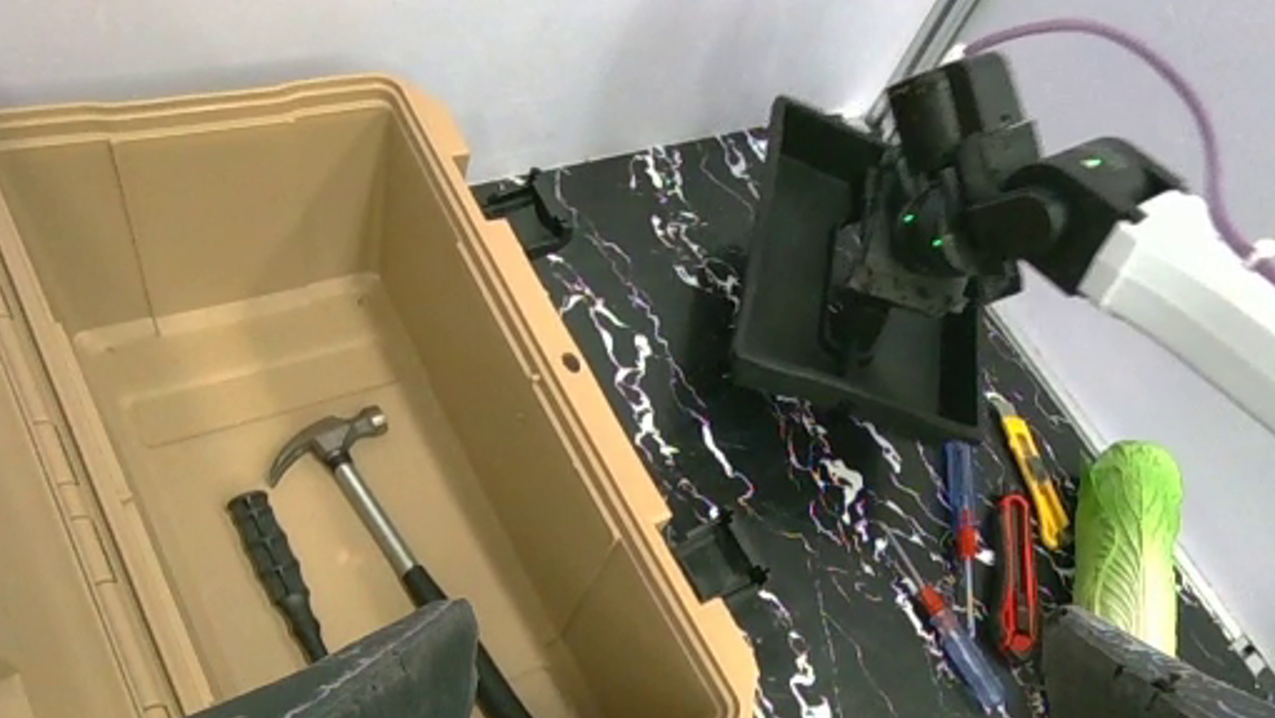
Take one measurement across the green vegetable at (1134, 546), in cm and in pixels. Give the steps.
Physical size ≈ 8.0 cm
Edges: (1077, 545), (1179, 548)
Size in the image = sqrt((1179 - 1077)^2 + (548 - 545)^2) = 102 px
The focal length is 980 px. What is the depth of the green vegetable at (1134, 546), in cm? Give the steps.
Depth = focal length * physical size / size in the image = 980 * 8.0 / 102 = 76.9 cm
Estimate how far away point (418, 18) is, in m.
0.619
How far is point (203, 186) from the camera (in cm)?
55.9
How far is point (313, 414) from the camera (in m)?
0.645
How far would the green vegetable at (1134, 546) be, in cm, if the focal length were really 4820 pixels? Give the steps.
Depth = focal length * physical size / size in the image = 4820 * 8.0 / 102 = 378.0 cm
